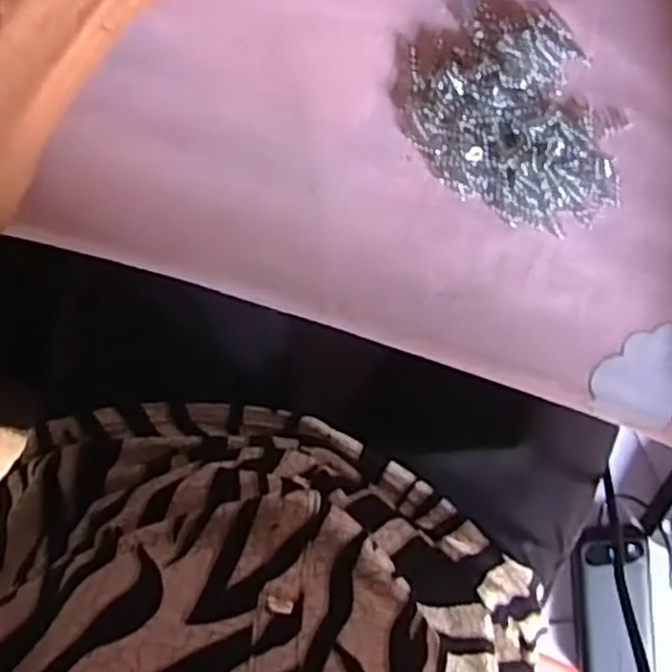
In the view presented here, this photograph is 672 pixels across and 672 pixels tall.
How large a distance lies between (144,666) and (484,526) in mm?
243

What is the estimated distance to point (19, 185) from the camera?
0.302 m

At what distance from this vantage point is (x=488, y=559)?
1.596 feet

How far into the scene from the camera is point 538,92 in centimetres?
30.6

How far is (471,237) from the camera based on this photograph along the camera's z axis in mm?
326

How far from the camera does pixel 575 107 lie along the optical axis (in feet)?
1.024

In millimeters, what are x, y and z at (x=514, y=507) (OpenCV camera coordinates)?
(109, 101, 479)

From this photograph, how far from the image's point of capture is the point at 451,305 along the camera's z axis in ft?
1.100

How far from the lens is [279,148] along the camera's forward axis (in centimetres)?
31.4

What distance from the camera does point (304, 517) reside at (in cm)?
40.9

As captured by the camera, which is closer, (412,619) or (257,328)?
(412,619)

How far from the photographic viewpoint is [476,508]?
486mm

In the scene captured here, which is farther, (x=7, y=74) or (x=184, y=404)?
(x=184, y=404)

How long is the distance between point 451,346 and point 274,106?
0.132 m

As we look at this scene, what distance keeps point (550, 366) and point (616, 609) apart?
54.4 cm

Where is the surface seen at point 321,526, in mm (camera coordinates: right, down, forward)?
(-8, 97, 411)

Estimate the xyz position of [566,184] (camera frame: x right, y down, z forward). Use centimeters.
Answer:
(9.8, -6.6, 31.4)

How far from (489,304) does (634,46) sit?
0.412 ft

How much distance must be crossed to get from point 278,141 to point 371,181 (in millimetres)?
44

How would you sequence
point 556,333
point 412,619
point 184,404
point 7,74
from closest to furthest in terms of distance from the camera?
point 7,74, point 556,333, point 412,619, point 184,404

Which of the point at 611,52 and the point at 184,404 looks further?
the point at 184,404

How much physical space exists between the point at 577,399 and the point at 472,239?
0.093 m

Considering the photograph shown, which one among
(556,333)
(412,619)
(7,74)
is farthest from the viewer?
(412,619)
